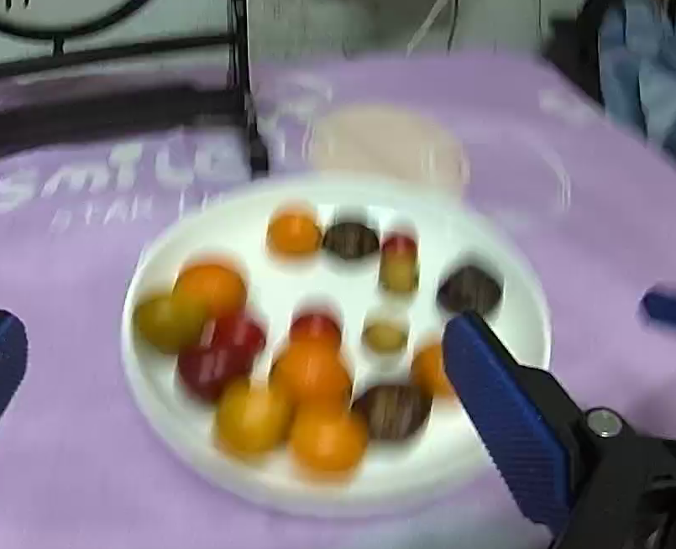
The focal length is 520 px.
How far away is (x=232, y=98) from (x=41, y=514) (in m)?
0.388

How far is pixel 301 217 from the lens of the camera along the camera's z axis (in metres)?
0.347

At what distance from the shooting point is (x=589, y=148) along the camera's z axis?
50.3 cm

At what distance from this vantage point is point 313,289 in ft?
1.140

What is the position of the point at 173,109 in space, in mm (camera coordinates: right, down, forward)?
(-153, -154, 449)

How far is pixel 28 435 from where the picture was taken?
24.2 centimetres

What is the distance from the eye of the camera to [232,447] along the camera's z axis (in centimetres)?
22.9

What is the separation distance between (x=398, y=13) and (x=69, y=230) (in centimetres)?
99.6

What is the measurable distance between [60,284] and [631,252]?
0.446m

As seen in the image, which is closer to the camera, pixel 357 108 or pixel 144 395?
pixel 144 395

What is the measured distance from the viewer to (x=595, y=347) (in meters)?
0.327

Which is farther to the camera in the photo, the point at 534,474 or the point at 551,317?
the point at 551,317

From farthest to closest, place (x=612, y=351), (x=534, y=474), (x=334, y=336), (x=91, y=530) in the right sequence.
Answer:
(x=612, y=351) > (x=334, y=336) > (x=91, y=530) > (x=534, y=474)

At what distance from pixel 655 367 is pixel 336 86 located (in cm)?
44.0

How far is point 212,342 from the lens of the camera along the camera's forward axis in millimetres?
264

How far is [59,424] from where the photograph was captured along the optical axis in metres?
0.252

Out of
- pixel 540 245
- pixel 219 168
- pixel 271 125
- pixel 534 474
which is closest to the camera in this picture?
pixel 534 474

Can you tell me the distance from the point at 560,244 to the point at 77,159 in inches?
17.15

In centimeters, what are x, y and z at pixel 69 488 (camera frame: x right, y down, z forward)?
(-13.0, 11.9, 22.7)

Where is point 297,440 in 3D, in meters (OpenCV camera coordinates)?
(-0.016, 0.076, 0.229)

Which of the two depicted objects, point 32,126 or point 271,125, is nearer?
point 32,126

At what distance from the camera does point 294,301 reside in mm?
339

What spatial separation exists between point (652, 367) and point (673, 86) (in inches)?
34.72
